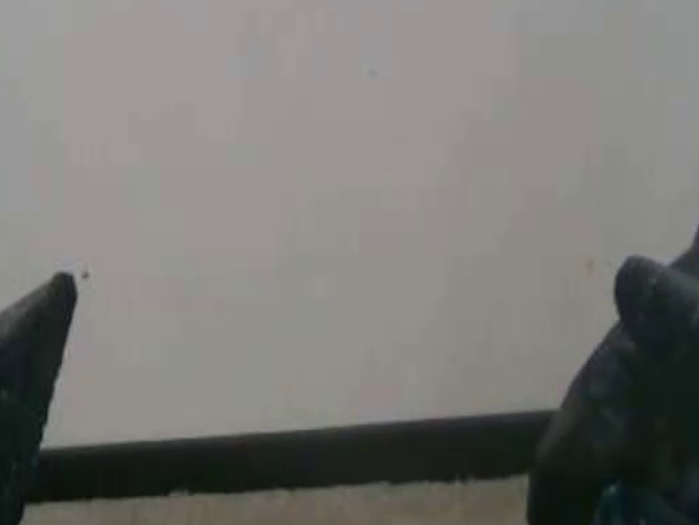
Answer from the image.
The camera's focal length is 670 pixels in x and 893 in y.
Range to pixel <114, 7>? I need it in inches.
24.0 in.
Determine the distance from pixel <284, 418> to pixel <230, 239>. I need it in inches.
6.8 in.
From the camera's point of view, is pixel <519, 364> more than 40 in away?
No.
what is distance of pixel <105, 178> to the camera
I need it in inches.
26.3 in.
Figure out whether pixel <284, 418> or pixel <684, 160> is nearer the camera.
Pixel <684, 160>.
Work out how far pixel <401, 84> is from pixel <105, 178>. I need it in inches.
12.1 in.
